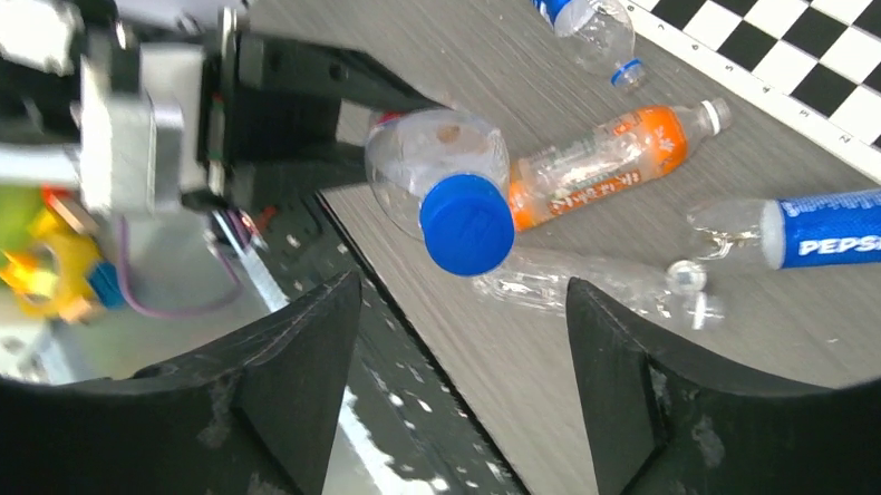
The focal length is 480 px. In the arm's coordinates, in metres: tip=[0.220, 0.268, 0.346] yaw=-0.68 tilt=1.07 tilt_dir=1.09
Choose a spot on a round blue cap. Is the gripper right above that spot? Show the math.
Round blue cap: at (465, 216)
Where the gripper would land: (467, 284)
Error right in the picture ≈ 0.001 m
Error up in the picture ≈ 0.020 m
Picture right, in the arm's axes = (cos(yaw), sin(yaw)) = (cos(-0.68), sin(-0.68)) = (0.778, -0.629)
Picture up, in the arm's axes = (-sin(yaw), cos(yaw)) = (0.629, 0.778)
Move = error right × picture right + error up × picture up = 0.001 × (0.778, -0.629) + 0.020 × (0.629, 0.778) = (0.013, 0.015) m
Target = tip + move = (0.220, 0.268) + (0.013, 0.015) = (0.233, 0.283) m
Length of the move = √(0.013² + 0.015²) = 0.01985 m
Lined up (within 0.02 m)? 0.01985 < 0.02, so yes
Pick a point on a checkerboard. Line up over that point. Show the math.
Checkerboard: at (810, 32)
Where the gripper would land: (467, 284)
Error right in the picture ≈ 0.204 m
Error up in the picture ≈ 0.228 m
Picture right, in the arm's axes = (cos(yaw), sin(yaw)) = (cos(-0.68), sin(-0.68)) = (0.778, -0.629)
Picture up, in the arm's axes = (-sin(yaw), cos(yaw)) = (0.629, 0.778)
Move = error right × picture right + error up × picture up = 0.204 × (0.778, -0.629) + 0.228 × (0.629, 0.778) = (0.302, 0.049) m
Target = tip + move = (0.220, 0.268) + (0.302, 0.049) = (0.522, 0.317) m
Length of the move = √(0.302² + 0.049²) = 0.306 m
Lined up to begin with (within 0.02 m)? 0.306 ≥ 0.02, so no
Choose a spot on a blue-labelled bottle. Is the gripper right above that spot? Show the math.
Blue-labelled bottle: at (869, 226)
Where the gripper would land: (467, 284)
Error right in the picture ≈ 0.211 m
Error up in the picture ≈ 0.050 m
Picture right, in the arm's axes = (cos(yaw), sin(yaw)) = (cos(-0.68), sin(-0.68)) = (0.778, -0.629)
Picture up, in the arm's axes = (-sin(yaw), cos(yaw)) = (0.629, 0.778)
Move = error right × picture right + error up × picture up = 0.211 × (0.778, -0.629) + 0.050 × (0.629, 0.778) = (0.196, -0.094) m
Target = tip + move = (0.220, 0.268) + (0.196, -0.094) = (0.416, 0.174) m
Length of the move = √(0.196² + (-0.094)²) = 0.217 m
Lined up (within 0.02 m)? 0.217 ≥ 0.02, so no
